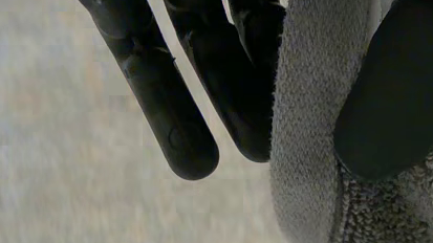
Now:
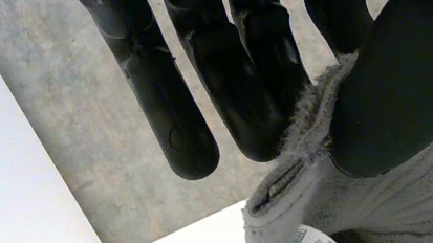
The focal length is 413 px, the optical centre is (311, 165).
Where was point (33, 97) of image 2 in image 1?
out of view
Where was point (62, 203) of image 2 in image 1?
out of view
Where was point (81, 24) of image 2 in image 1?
[5, 139]
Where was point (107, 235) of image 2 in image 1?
out of view
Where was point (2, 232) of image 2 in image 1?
out of view
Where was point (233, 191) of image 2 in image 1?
out of view
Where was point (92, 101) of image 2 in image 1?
out of view
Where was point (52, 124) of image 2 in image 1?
out of view
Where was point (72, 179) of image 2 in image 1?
out of view
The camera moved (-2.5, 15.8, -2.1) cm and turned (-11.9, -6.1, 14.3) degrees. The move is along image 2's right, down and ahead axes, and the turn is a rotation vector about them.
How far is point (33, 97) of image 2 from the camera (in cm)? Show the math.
Same point in image 1: out of view, so can't triangulate
Depth by eye: about 62.5 cm
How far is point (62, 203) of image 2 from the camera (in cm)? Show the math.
Same point in image 1: out of view, so can't triangulate
Depth by eye: about 61.2 cm
